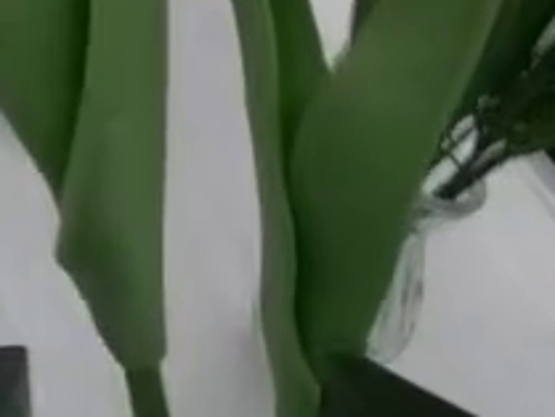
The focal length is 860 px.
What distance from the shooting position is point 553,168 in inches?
20.99

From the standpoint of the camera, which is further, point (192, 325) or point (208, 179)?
point (208, 179)

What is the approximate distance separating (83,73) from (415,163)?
4.7 cm

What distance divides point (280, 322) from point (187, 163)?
0.960 ft

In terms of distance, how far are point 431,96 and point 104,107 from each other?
0.143ft

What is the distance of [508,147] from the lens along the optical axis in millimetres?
269

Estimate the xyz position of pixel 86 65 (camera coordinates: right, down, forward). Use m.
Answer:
(-0.022, -0.016, 0.095)

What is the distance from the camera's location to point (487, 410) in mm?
386

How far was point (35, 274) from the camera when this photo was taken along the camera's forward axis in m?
0.338

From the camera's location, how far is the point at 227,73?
477 millimetres

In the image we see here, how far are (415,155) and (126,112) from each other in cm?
4.1

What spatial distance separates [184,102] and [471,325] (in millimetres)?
176

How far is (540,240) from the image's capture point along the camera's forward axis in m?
0.481

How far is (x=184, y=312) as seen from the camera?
1.171ft

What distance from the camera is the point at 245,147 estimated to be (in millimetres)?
442

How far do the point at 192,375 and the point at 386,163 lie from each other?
0.768 ft

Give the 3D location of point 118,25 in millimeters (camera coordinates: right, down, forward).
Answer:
(-18, -20, 95)

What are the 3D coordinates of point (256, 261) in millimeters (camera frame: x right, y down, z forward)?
(-11, 24, 390)

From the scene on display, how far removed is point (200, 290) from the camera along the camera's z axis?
368mm
